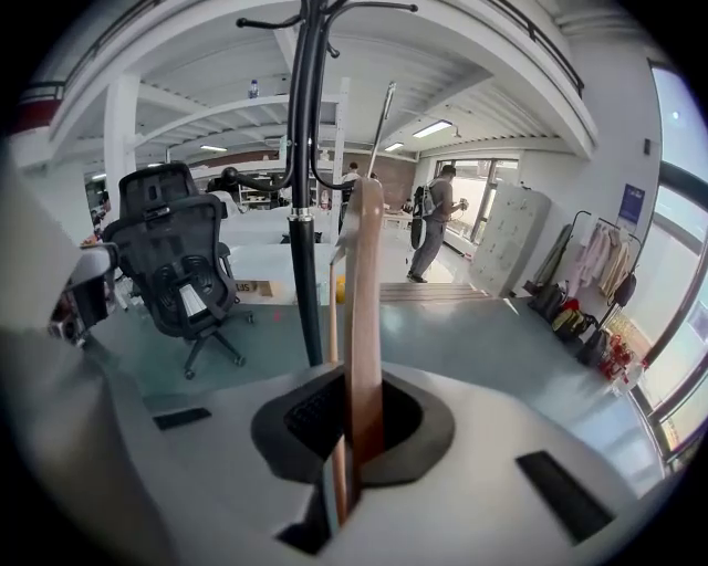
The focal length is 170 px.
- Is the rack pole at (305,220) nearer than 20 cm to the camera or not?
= no
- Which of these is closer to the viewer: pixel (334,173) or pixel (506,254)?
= pixel (334,173)
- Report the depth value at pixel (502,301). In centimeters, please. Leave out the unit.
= 194
